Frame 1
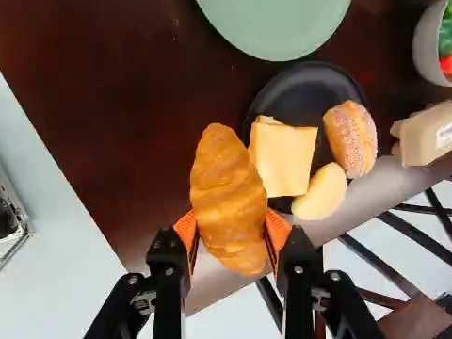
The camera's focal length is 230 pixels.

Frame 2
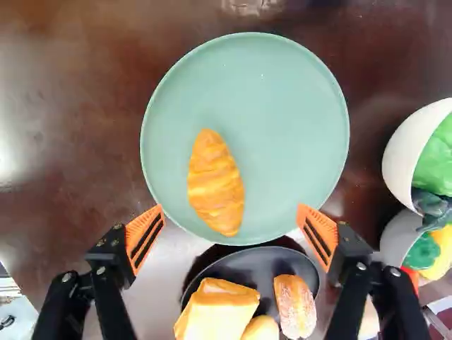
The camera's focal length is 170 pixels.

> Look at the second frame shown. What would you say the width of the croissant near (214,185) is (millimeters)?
63mm
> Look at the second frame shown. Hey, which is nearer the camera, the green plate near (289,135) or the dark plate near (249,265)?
the green plate
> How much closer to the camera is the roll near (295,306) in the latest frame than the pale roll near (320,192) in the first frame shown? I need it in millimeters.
109mm
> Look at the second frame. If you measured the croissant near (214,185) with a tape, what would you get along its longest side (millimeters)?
121mm
